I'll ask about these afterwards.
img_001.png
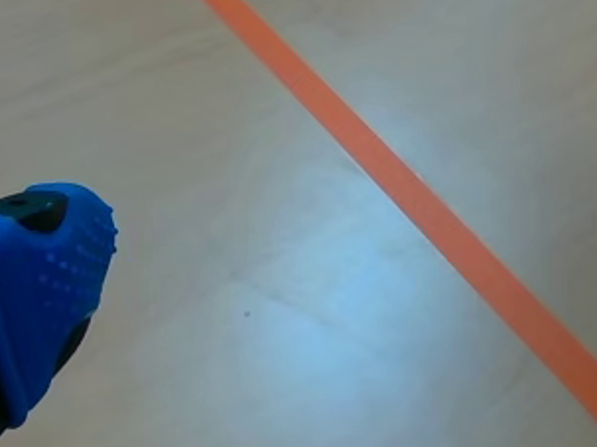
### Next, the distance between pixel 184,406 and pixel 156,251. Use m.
0.079 meters

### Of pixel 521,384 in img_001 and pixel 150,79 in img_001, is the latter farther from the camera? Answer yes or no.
yes

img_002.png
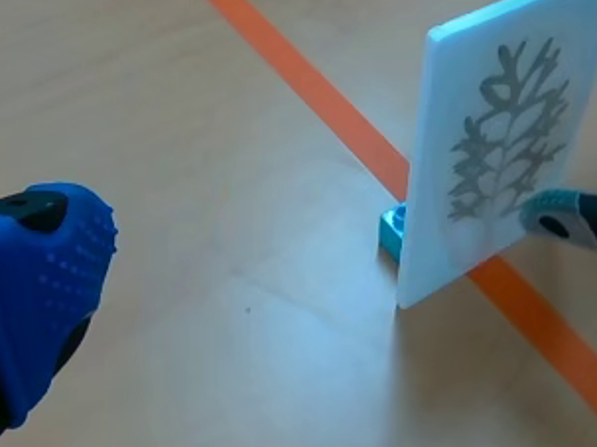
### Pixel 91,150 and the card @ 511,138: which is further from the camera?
pixel 91,150

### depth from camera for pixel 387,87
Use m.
0.426 meters

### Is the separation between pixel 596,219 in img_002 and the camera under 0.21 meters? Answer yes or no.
no

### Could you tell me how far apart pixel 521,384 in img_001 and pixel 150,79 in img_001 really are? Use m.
0.256 meters

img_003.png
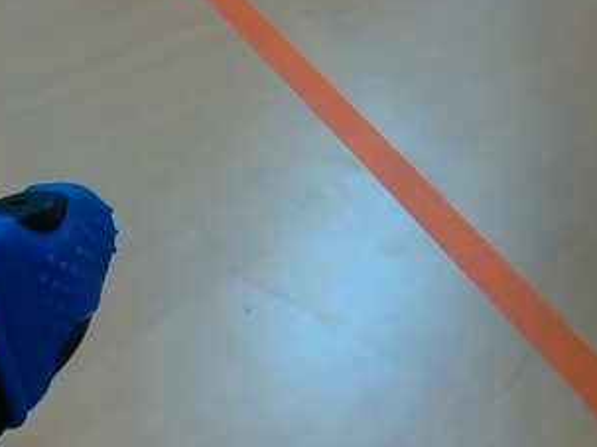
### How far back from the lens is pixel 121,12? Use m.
0.467 meters

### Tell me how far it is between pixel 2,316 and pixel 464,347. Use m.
0.264 meters

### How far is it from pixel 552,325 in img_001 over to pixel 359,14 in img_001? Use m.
0.228 meters

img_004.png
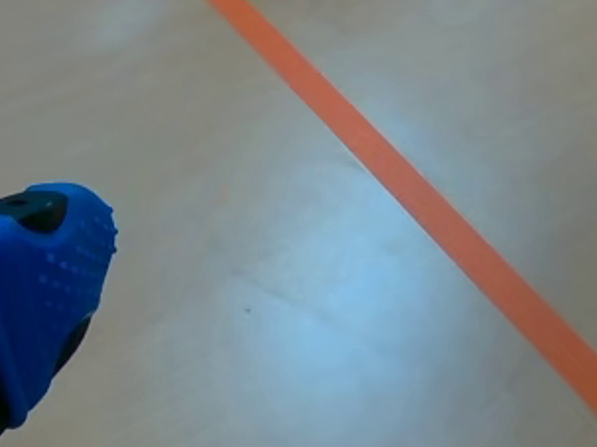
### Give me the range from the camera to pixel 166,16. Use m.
0.464 meters

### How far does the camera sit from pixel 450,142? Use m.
0.401 meters

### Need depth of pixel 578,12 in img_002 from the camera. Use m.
0.251 meters

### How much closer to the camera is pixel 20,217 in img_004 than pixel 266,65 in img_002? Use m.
0.340 meters

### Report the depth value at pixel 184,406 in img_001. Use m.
0.324 meters

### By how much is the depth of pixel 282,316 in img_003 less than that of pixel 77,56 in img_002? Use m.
0.101 meters

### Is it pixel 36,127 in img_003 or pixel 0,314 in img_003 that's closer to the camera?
pixel 0,314 in img_003

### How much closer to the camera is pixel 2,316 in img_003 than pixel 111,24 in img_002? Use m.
0.368 meters

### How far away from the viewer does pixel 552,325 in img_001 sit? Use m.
0.339 meters

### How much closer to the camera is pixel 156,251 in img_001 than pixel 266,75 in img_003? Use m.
0.063 meters

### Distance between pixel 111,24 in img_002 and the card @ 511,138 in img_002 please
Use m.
0.274 meters

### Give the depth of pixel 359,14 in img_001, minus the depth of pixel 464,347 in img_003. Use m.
0.134 meters

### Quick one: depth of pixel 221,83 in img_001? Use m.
0.433 meters

